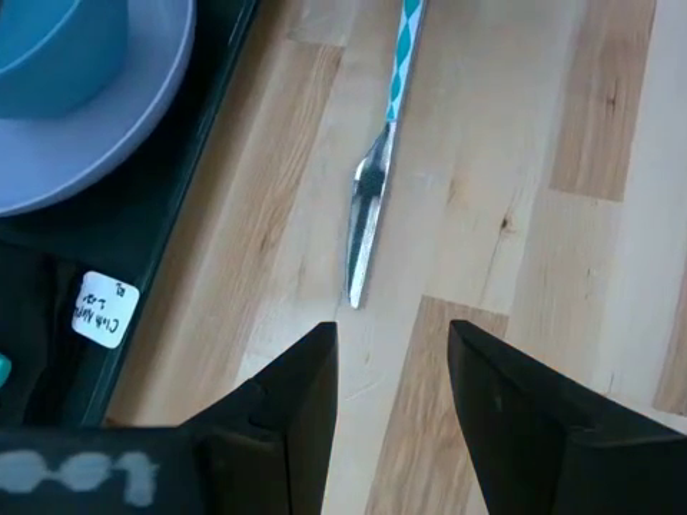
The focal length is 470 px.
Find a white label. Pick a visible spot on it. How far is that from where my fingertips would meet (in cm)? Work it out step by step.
Where the fingertips would meet: at (398, 343), depth ≈ 11.0 cm
White label: at (105, 309), depth ≈ 26.9 cm
Forward = object depth - fingertip depth = 26.9 - 11.0 = 15.9 cm
Right of the fingertips ≈ -15.6 cm
Down from the fingertips ≈ 0.9 cm
Distance = √(forward² + right² + down²) = √(15.9² + (-15.6)² + 0.9²) = 22.3 cm
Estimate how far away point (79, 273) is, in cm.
28.4
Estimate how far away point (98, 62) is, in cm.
27.6
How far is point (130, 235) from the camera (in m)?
0.292
